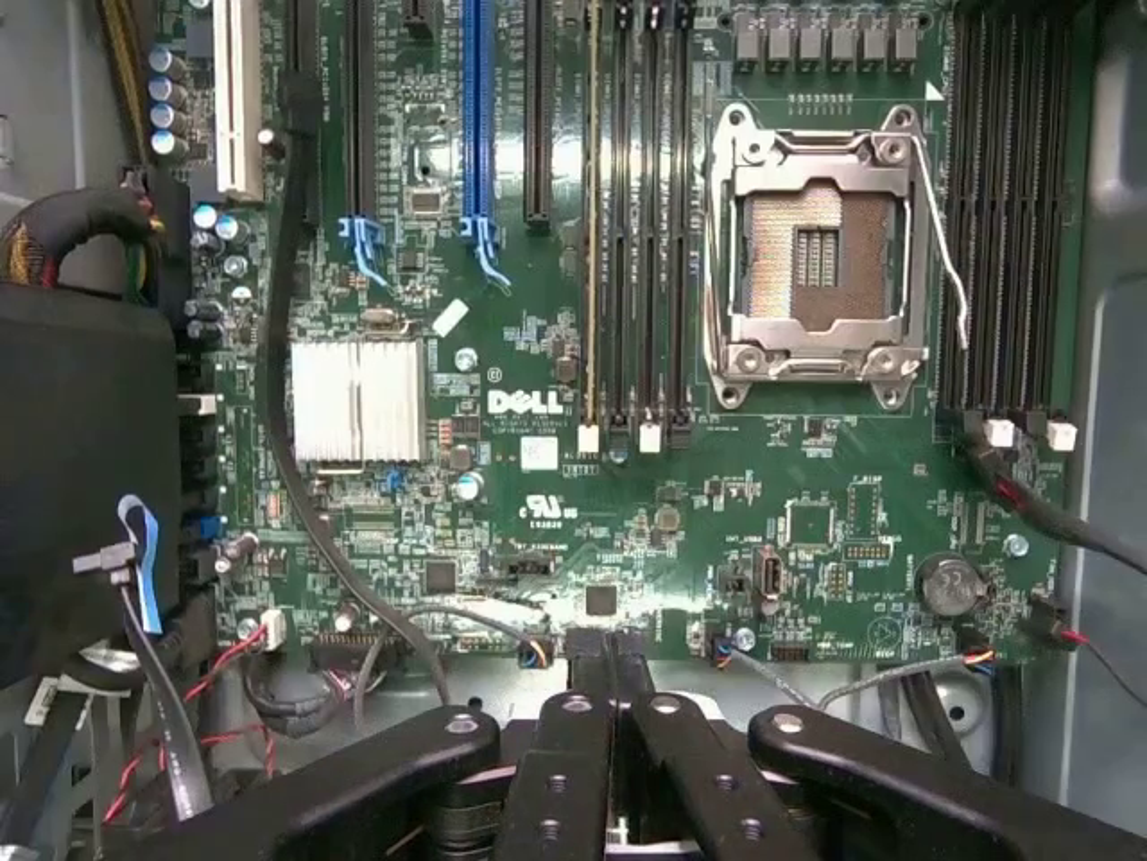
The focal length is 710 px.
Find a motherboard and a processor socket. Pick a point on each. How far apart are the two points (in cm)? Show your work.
Motherboard: at (671, 287), depth ≈ 24.3 cm
Processor socket: at (818, 228), depth ≈ 24.0 cm
Gap in the image plane ≈ 5.4 cm
Depth gap = 24.3 − 24.0 = 0.3 cm
Distance = √(gap in the image plane² + depth gap²) = √(5.4² + 0.3²) = 5.4 cm
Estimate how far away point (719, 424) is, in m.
0.249
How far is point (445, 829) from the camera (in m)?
0.094
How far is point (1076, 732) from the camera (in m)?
0.245
